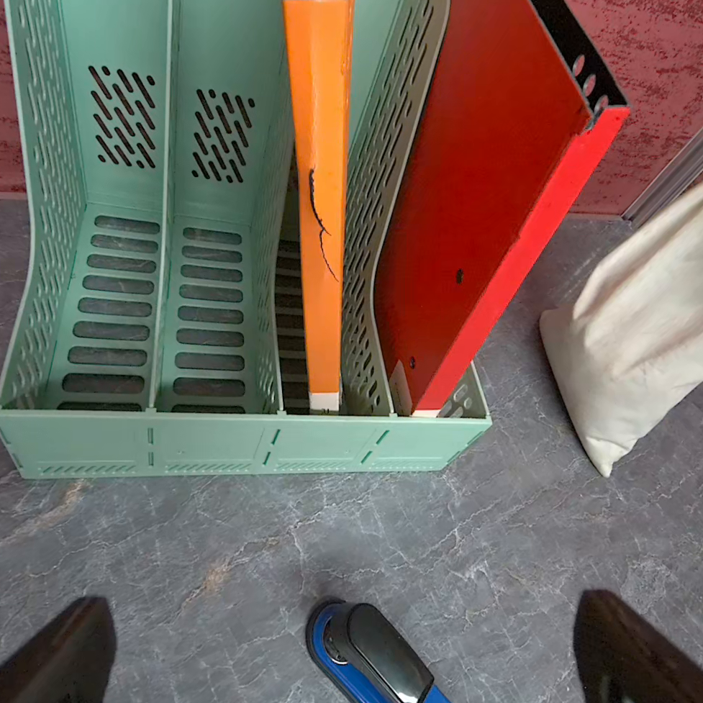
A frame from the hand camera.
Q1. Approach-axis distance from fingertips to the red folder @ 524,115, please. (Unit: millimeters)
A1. ~165 mm.

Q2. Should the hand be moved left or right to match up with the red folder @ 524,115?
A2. Right.

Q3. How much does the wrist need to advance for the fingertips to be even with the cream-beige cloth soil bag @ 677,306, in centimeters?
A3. ~32.8 cm.

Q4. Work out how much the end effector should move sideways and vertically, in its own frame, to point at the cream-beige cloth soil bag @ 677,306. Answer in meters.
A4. Right by 0.291 m / down by 0.078 m.

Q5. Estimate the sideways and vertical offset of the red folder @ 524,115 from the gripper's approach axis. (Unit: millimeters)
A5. Right by 77 mm / up by 75 mm.

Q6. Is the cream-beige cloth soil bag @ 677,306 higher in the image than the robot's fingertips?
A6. Yes.

